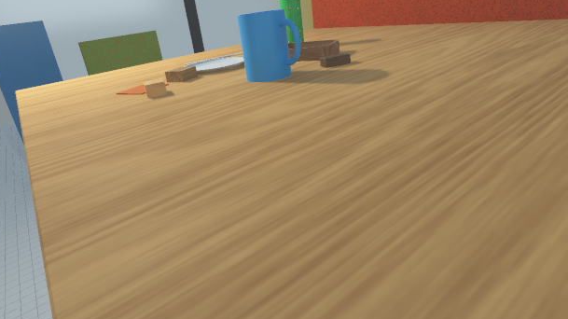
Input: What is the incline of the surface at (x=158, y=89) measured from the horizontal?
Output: ~89°
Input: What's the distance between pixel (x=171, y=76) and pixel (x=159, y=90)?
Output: ~0.111 m
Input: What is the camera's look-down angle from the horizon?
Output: ~25°
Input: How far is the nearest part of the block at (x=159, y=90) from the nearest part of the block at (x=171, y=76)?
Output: ~0.062 m
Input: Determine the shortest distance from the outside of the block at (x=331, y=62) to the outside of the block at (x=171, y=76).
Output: ~0.256 m
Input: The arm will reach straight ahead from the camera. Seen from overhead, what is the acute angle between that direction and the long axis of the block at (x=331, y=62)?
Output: ~72°
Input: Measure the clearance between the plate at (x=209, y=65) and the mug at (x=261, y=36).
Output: ~0.100 m
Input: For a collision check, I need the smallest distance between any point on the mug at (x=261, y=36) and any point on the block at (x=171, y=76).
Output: ~0.137 m
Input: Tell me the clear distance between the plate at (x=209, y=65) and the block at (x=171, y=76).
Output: ~0.006 m
